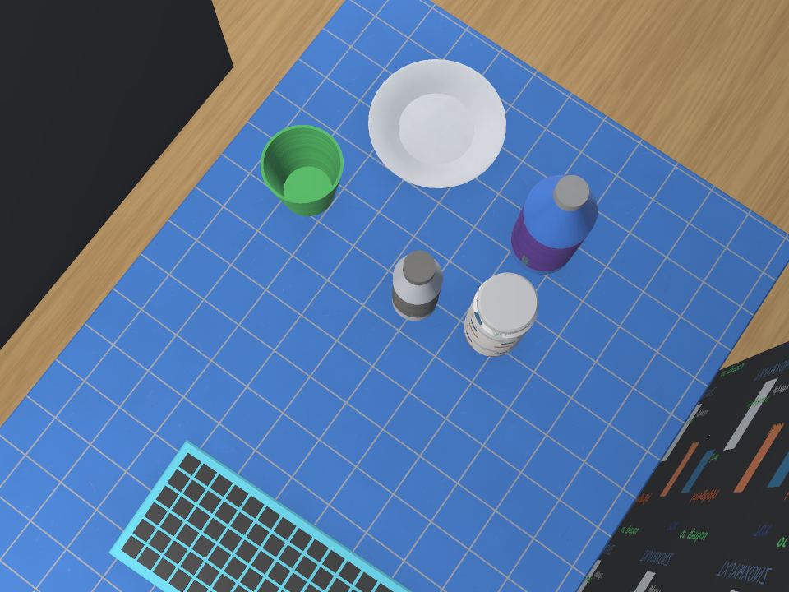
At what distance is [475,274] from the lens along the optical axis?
1.00 m

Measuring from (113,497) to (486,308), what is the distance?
1.375ft

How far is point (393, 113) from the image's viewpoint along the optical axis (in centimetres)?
102.9

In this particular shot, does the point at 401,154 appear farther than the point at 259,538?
Yes

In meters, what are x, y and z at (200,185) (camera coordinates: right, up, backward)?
(-0.209, 0.119, -1.018)

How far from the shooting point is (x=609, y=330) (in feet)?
3.24

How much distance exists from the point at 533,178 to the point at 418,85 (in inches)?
6.36

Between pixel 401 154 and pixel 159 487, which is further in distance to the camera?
pixel 401 154

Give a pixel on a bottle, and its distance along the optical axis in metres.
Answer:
(416, 285), 0.876 metres

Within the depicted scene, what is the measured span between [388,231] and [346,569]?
1.144ft

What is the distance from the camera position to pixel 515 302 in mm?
856

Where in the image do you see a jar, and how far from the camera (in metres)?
(500, 314), 0.854 metres

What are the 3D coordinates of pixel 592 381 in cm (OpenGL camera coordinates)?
(20.5, -8.9, -97.5)

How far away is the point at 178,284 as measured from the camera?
993 mm

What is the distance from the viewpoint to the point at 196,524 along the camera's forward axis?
3.026 feet

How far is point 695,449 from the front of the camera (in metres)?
1.35

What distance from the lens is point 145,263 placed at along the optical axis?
998 mm

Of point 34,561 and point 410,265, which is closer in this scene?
point 410,265

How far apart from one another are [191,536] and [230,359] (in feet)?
0.59
